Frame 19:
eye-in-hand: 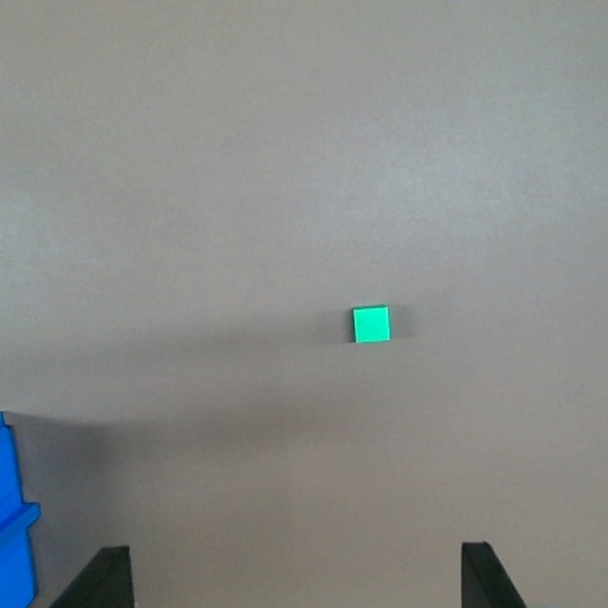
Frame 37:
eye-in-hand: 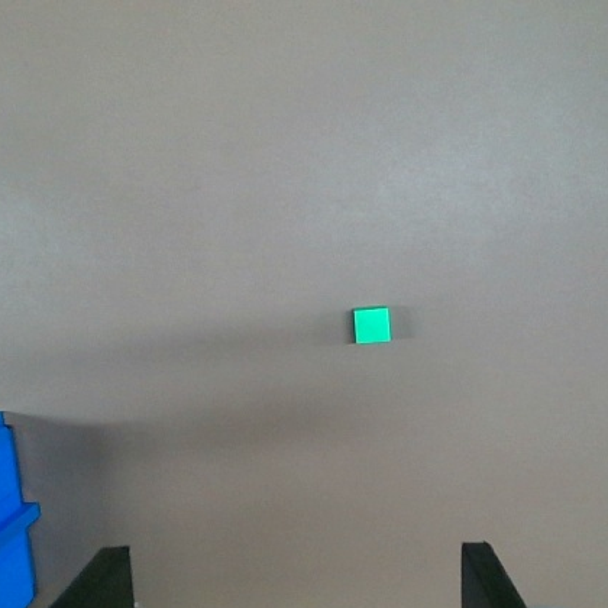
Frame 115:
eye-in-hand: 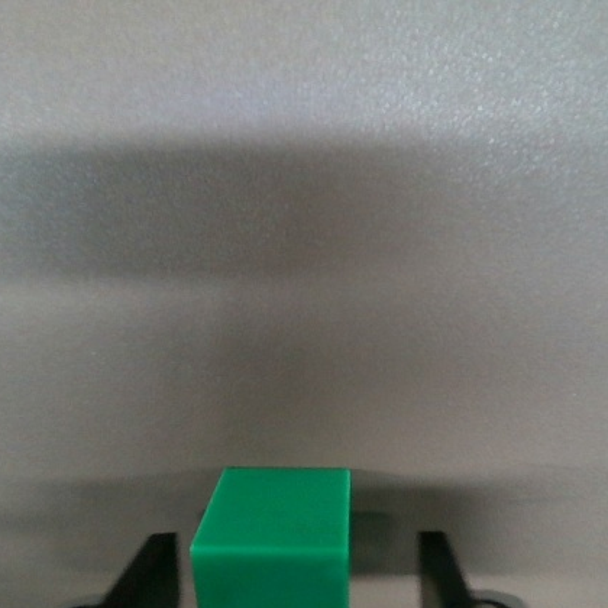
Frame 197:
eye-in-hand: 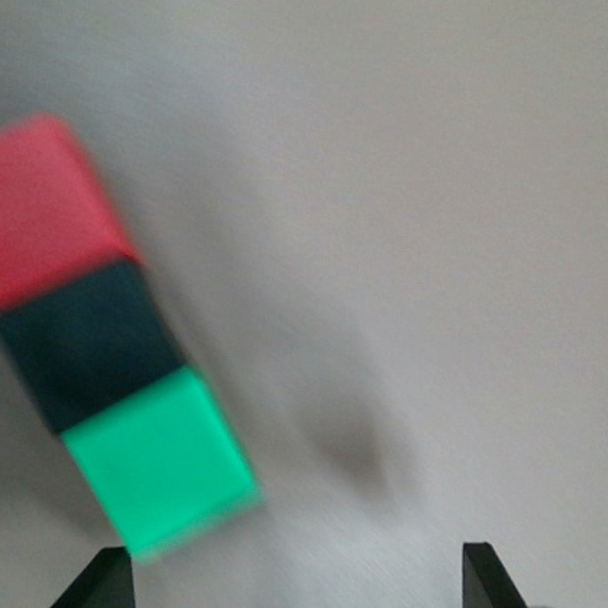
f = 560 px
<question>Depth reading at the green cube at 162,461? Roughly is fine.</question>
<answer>Approx. 5 in</answer>
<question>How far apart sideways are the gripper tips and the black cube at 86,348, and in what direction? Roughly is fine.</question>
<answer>Left by 2 in</answer>
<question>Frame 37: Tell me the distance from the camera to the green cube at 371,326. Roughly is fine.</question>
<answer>Approx. 23 in</answer>
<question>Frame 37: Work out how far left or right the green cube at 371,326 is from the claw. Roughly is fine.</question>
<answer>Right by 2 in</answer>
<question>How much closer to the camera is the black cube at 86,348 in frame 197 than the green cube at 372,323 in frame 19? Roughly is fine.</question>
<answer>18 in</answer>
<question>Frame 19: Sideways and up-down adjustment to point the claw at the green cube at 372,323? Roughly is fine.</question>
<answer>Right by 2 in, up by 1 in</answer>
